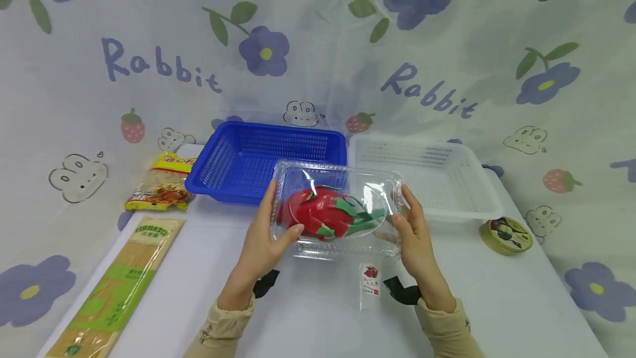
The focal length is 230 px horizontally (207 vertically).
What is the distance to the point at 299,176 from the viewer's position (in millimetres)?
382

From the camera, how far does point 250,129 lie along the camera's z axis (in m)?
0.651

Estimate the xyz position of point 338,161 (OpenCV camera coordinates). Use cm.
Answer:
(3.8, -4.9, 57.8)

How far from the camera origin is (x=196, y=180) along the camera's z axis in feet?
1.648

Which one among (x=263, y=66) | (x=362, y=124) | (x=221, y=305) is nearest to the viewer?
(x=221, y=305)

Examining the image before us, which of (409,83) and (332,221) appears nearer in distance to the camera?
(332,221)

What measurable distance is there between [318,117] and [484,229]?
52.6cm

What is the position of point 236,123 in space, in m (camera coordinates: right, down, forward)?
(-0.240, -0.168, 0.633)

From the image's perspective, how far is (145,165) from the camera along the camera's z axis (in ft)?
1.933

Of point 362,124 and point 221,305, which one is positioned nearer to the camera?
point 221,305

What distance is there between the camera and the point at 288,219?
357 millimetres

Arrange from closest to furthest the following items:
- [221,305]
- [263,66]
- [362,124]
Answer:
[221,305] → [263,66] → [362,124]

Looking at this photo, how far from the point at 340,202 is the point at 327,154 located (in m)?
0.356

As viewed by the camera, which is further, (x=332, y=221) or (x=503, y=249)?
(x=503, y=249)

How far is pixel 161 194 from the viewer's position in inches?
20.85

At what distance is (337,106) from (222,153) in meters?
0.333

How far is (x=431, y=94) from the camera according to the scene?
0.542m

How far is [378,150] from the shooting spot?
684mm

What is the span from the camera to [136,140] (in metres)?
0.537

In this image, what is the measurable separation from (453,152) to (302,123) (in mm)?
447

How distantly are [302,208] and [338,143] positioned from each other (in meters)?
0.325

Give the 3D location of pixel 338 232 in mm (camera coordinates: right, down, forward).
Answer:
(24, 95, 365)

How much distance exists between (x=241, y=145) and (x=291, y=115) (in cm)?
18.1
